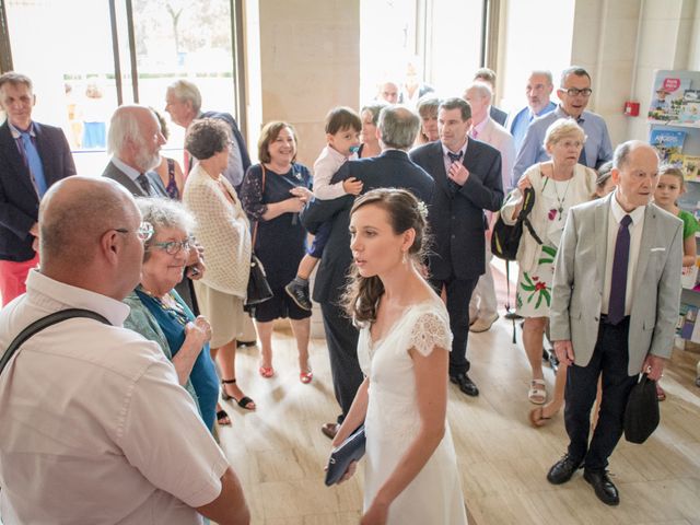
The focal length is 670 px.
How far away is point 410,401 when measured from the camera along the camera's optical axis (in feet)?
6.47

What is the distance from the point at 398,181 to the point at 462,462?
1.47m

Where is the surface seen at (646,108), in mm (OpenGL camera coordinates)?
(2452, 1269, -5520)

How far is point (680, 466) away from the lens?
338 cm

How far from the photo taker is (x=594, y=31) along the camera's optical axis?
220 inches

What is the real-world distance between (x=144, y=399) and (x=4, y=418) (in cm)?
29

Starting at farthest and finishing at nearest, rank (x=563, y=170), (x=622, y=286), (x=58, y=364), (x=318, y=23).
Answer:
(x=318, y=23)
(x=563, y=170)
(x=622, y=286)
(x=58, y=364)

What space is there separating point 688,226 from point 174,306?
317cm

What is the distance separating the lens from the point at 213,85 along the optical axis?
636 centimetres

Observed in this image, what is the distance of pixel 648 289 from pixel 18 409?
2463mm

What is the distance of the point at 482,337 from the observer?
16.1 feet

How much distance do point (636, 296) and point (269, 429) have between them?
80.2 inches

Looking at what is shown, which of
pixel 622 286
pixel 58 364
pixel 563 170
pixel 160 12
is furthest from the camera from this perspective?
pixel 160 12

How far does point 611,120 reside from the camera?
5688 mm

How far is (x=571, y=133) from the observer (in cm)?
363

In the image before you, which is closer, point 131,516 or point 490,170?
point 131,516

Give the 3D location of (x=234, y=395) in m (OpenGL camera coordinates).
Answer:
(-0.68, -0.79, -3.95)

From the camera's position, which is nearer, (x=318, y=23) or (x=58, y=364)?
(x=58, y=364)

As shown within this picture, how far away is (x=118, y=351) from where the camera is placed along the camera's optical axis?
128 centimetres

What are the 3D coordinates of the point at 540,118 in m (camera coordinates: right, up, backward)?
(1.29, 0.97, -4.51)

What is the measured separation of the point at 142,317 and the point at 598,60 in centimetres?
499

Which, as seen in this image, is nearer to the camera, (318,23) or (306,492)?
(306,492)

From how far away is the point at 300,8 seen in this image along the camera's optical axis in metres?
4.96
